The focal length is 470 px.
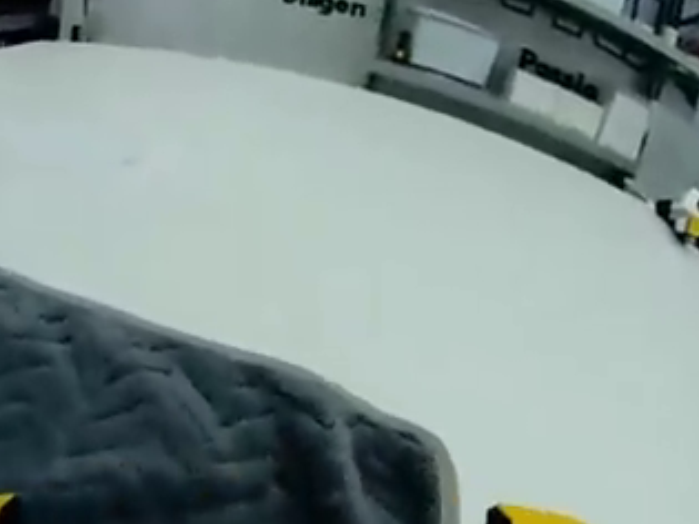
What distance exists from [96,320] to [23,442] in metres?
0.073

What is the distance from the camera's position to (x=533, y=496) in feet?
0.578

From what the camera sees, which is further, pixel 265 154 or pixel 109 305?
pixel 265 154

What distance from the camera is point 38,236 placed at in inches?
9.09

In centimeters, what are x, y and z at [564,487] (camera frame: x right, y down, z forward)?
(10.5, 9.9, 18.4)

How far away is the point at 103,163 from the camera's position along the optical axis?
33.0 cm

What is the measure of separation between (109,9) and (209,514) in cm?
288.0

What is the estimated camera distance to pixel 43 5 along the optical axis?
200.7 cm

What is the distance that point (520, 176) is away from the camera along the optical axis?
0.607m

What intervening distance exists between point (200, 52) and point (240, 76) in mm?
1973

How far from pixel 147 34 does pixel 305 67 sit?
927 millimetres

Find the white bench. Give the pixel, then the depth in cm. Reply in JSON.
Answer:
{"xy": [396, 254], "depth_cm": 31.9}

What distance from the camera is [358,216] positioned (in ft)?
1.159

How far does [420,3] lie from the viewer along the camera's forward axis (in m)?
2.156

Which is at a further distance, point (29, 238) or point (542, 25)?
point (542, 25)

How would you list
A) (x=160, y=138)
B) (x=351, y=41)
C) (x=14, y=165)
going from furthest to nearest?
(x=351, y=41) → (x=160, y=138) → (x=14, y=165)

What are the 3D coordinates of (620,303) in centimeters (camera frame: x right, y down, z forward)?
(24.3, 3.0, 36.6)

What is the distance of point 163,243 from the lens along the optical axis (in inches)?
10.16

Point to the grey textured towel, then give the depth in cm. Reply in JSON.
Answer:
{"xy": [18, 456], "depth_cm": 11.9}
